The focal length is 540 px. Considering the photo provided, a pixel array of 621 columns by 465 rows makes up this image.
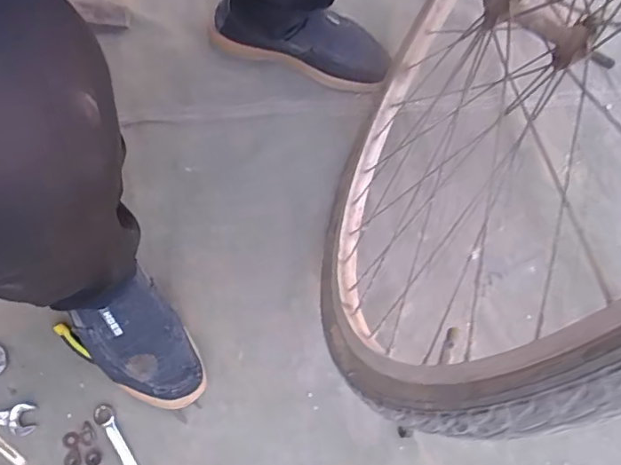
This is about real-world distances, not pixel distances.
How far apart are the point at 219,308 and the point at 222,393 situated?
0.105m

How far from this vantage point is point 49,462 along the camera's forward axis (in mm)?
548

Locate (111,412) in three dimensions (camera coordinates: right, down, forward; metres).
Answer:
(-0.226, 0.204, 0.576)

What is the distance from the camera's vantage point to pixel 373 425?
0.612m

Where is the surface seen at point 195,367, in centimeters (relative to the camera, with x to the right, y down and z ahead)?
(-13.1, 15.2, 58.4)

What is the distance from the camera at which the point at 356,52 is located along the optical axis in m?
0.783

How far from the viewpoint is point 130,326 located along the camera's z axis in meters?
0.557

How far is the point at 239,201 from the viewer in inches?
28.67

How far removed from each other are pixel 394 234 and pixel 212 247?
0.756 feet

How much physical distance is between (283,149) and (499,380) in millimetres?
518

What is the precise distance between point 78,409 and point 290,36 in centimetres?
53.0

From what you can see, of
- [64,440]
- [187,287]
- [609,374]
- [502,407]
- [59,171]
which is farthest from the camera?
[187,287]

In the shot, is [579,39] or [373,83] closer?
[579,39]

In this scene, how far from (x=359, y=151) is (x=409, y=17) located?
268mm

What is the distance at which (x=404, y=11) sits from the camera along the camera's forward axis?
2.834ft

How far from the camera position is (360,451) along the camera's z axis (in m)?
0.603

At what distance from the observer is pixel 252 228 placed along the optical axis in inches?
27.76

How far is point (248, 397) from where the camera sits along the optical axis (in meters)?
0.609

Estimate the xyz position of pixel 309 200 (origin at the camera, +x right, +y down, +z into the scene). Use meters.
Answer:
(-0.006, -0.039, 0.707)

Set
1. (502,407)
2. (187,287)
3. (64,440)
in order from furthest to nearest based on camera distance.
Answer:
(187,287) → (64,440) → (502,407)

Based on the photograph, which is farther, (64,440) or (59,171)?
(64,440)

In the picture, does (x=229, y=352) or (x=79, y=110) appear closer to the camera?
(x=79, y=110)

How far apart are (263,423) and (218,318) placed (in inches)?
5.31
